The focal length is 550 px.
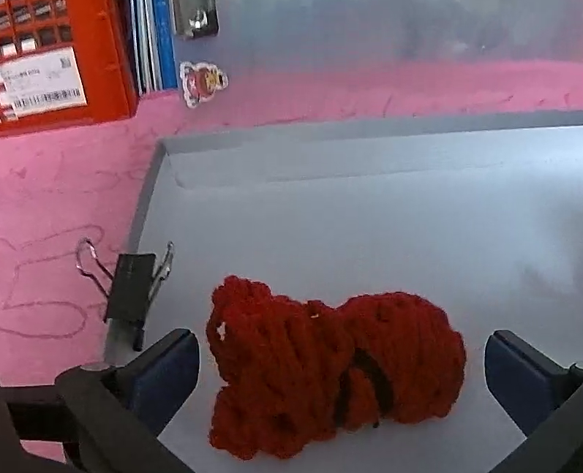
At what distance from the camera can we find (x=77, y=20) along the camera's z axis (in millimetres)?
319

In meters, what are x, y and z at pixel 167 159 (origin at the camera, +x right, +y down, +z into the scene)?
(-0.064, -0.039, 0.274)

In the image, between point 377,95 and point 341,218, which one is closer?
point 341,218

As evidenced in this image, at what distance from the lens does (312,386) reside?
0.510 feet

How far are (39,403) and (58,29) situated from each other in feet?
1.018

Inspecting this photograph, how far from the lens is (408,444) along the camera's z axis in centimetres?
17.5

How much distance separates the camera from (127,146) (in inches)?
13.29

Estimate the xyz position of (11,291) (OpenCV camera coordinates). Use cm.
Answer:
(-13.9, 2.8, 24.4)

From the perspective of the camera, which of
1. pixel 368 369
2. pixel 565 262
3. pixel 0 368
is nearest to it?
pixel 368 369

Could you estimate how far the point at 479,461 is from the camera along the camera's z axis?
0.549ft

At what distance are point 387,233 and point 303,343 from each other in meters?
0.109

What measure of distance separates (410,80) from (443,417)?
0.248m

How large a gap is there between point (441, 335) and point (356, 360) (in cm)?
3.1

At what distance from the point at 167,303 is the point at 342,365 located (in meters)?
0.095

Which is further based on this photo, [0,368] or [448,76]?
[448,76]

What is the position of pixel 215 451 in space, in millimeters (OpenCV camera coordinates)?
(-27, 74, 177)

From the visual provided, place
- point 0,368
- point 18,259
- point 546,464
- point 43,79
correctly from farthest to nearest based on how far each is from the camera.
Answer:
point 43,79
point 18,259
point 0,368
point 546,464

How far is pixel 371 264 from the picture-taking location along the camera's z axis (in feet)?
0.781

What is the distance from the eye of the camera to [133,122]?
0.361m

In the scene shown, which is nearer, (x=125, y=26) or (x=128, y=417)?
(x=128, y=417)

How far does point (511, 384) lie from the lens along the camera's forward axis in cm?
11.4

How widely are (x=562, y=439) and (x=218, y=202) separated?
0.735 ft

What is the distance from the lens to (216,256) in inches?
9.68
